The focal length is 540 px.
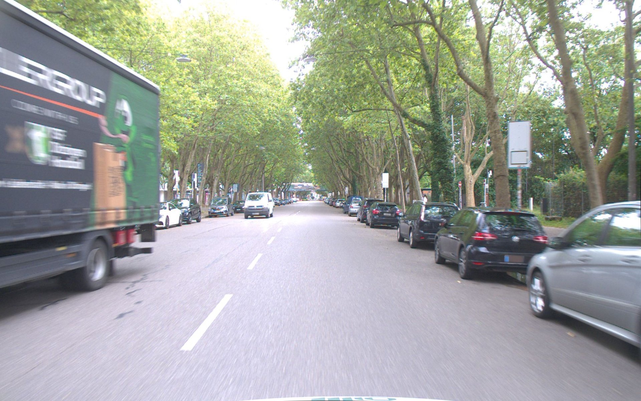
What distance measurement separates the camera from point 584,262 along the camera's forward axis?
635 cm

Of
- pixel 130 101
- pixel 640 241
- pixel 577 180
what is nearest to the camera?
pixel 640 241

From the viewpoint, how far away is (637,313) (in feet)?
17.3

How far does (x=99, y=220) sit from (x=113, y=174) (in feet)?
3.20

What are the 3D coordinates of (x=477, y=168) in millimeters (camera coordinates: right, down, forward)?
(14361, -2601, 51065)

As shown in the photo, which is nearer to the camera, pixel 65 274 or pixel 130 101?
pixel 65 274

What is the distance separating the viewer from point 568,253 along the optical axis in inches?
270

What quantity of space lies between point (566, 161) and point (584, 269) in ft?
154

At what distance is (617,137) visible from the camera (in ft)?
85.5

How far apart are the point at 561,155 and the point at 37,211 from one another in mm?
49832

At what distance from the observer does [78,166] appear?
8214mm

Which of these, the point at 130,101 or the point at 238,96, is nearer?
the point at 130,101

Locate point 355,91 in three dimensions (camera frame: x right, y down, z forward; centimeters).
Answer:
(196, -675, 3607)

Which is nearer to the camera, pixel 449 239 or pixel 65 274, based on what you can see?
pixel 65 274

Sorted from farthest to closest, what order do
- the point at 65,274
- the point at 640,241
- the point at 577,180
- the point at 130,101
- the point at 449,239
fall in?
1. the point at 577,180
2. the point at 449,239
3. the point at 130,101
4. the point at 65,274
5. the point at 640,241

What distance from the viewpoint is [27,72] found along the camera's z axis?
6910 millimetres

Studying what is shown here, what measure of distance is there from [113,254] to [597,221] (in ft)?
25.8

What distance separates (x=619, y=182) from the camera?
27306 mm

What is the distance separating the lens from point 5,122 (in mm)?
6356

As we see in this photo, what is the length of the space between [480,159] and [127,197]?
150ft

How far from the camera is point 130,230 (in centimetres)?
1044

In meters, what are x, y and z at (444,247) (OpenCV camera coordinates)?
(2.92, 1.19, 13.28)

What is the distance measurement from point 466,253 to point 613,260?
5417 millimetres
